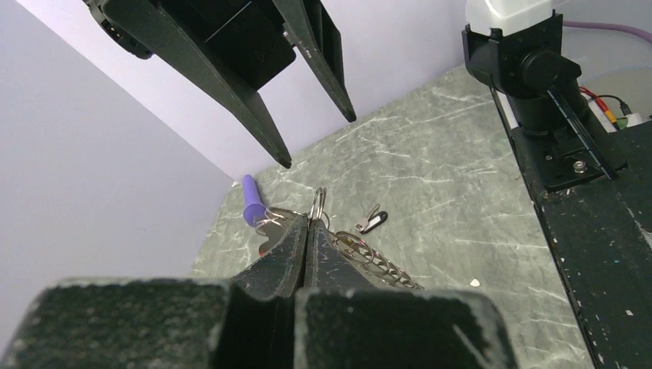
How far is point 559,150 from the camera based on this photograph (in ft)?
1.15

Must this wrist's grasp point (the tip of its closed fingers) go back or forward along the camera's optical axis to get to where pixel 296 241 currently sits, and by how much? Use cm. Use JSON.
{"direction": "back", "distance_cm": 3.7}

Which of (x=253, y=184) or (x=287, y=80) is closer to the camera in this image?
(x=287, y=80)

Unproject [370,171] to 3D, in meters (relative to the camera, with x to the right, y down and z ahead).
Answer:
(0.078, -0.027, 0.573)

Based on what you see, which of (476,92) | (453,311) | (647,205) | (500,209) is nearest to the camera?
(453,311)

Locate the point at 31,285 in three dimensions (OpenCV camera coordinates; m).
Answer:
(-0.488, 0.165, 0.546)

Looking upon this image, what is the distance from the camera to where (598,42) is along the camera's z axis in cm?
42.6

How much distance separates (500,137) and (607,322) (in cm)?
25.1

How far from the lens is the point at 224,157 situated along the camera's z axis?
0.93 metres

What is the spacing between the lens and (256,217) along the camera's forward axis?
0.67 metres

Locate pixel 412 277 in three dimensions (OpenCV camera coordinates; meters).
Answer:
(0.102, 0.106, 0.386)

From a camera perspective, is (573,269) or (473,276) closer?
(573,269)

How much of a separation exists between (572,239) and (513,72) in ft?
0.54

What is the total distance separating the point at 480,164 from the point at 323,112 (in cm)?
42.3

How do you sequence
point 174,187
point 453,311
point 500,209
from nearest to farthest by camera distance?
point 453,311 < point 500,209 < point 174,187

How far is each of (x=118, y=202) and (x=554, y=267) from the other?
764 millimetres

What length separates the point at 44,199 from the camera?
59.7cm

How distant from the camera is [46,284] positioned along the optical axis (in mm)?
560

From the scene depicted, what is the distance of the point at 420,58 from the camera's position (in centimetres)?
64.9

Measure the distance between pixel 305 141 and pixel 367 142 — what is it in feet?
0.79

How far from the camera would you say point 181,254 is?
0.78m

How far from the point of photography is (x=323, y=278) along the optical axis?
0.08 m

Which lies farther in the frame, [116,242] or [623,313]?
[116,242]

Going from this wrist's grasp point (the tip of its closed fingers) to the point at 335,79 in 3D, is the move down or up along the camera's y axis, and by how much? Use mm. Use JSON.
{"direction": "up", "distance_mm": 74}

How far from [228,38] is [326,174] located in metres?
0.46

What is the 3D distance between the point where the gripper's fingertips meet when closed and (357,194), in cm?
40.9

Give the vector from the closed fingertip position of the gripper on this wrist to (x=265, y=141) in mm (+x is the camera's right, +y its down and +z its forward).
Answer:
(-27, -43, 36)
